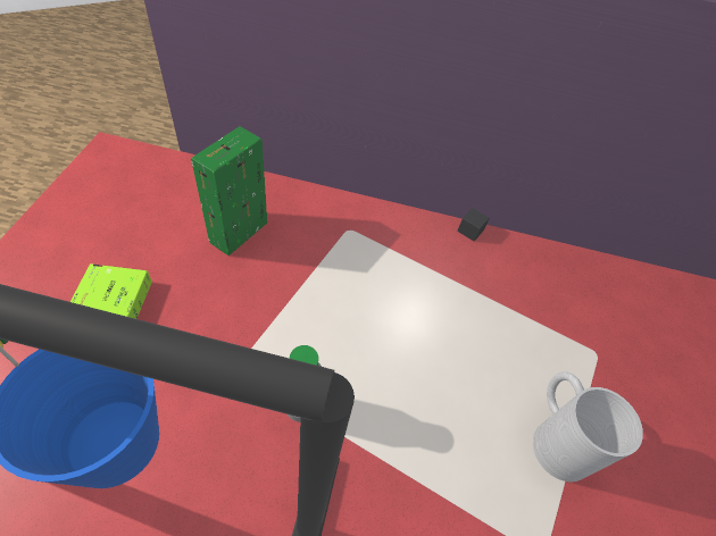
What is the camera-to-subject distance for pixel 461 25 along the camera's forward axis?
81.0 centimetres

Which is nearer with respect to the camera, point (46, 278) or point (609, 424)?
point (609, 424)

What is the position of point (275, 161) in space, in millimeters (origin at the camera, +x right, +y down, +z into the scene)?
(-198, -255, 1146)

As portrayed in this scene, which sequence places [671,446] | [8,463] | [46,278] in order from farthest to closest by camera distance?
1. [46,278]
2. [671,446]
3. [8,463]

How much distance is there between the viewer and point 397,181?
1.109 metres

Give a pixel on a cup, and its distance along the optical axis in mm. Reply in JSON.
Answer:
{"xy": [74, 421], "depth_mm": 322}

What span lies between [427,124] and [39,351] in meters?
0.840

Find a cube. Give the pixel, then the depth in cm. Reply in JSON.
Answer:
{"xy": [473, 224], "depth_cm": 76.7}

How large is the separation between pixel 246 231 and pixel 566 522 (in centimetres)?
56.2

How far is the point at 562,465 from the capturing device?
21.57 inches

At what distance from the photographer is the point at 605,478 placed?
58.1 centimetres

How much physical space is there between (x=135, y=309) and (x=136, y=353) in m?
0.476

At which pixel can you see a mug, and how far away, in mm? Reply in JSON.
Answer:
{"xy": [598, 423], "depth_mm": 572}

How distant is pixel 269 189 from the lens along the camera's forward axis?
0.811m

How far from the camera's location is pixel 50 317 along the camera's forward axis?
0.204 meters

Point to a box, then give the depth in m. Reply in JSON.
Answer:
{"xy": [114, 290], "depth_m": 0.631}

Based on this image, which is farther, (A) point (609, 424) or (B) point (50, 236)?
(B) point (50, 236)

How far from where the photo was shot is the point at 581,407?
57.0 centimetres

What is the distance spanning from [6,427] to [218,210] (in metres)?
0.412

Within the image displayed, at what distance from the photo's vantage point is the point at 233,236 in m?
0.700

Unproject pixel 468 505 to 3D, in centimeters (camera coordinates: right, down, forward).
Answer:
(12.6, 27.0, 54.5)
